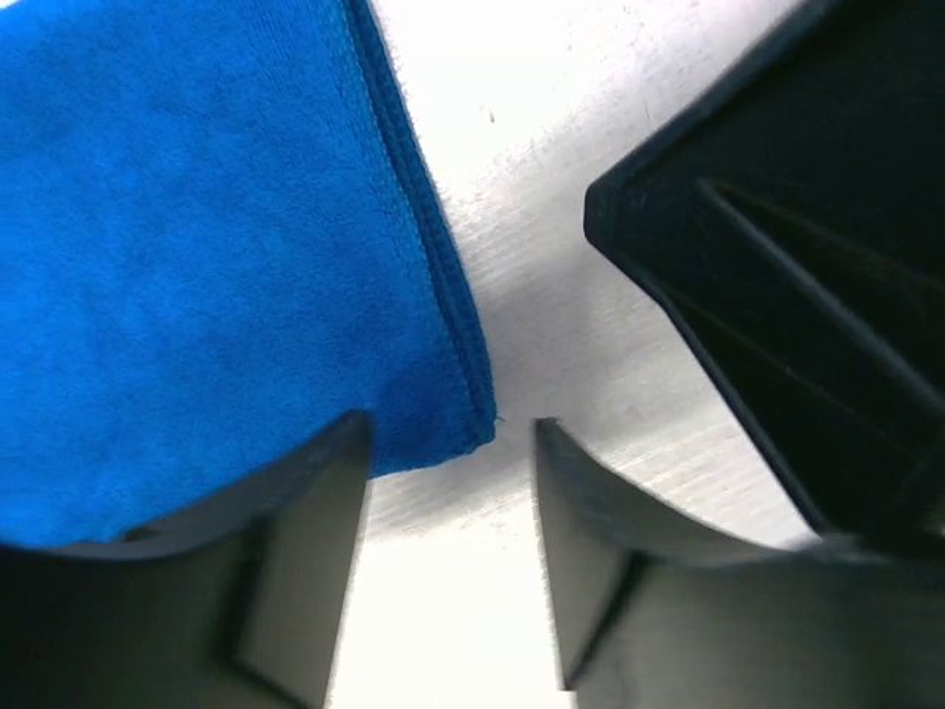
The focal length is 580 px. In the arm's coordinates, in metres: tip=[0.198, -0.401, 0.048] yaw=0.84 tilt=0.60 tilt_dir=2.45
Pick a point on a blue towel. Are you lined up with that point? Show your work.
Blue towel: pixel (231, 266)
Spot straight below the gripper: (456, 394)
Gap right in the image ≈ -0.063 m
Gap up in the image ≈ 0.039 m
Image right, in the arm's axes = (cos(yaw), sin(yaw)) = (cos(0.84), sin(0.84)) = (0.667, 0.745)
Image up, in the arm's axes = (-sin(yaw), cos(yaw)) = (-0.745, 0.667)
Move = gap right × image right + gap up × image up = -0.063 × (0.667, 0.745) + 0.039 × (-0.745, 0.667) = (-0.071, -0.021) m
Target = tip + move = (0.198, -0.401) + (-0.071, -0.021) = (0.127, -0.422) m
Distance to move = √((-0.071)² + (-0.021)²) = 0.074 m
Lined up (within 0.02 m)? 0.074 ≥ 0.02, so no
